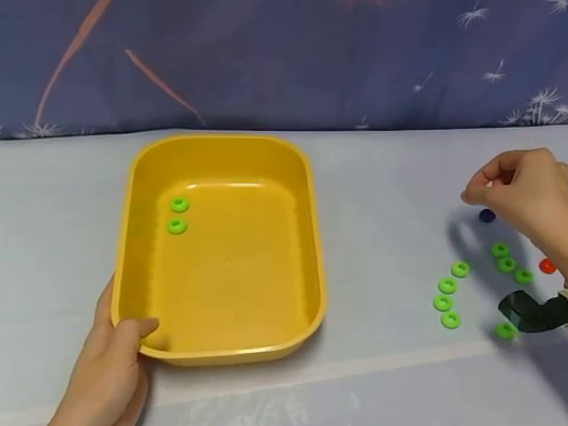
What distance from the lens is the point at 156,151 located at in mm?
469

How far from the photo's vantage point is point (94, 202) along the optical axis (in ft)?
1.65

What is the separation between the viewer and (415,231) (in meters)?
0.56

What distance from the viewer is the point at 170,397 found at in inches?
15.66

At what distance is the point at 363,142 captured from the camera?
2.461ft

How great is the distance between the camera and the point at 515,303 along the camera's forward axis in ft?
1.24

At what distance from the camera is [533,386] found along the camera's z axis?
0.40 m

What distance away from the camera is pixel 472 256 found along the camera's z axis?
48.8 cm

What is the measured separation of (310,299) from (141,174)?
0.636ft

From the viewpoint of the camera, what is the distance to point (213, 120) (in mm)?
588

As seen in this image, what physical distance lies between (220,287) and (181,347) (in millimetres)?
70

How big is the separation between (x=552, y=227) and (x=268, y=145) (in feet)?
0.87

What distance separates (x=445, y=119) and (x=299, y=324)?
33.8cm

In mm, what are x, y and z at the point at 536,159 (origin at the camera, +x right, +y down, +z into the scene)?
(202, -48, 389)

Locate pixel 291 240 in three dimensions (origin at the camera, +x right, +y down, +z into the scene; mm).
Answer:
(8, 30, 491)

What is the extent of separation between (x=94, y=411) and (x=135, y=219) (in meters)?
0.19

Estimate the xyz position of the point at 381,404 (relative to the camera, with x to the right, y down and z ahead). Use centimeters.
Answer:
(8.1, 17.8, 39.5)
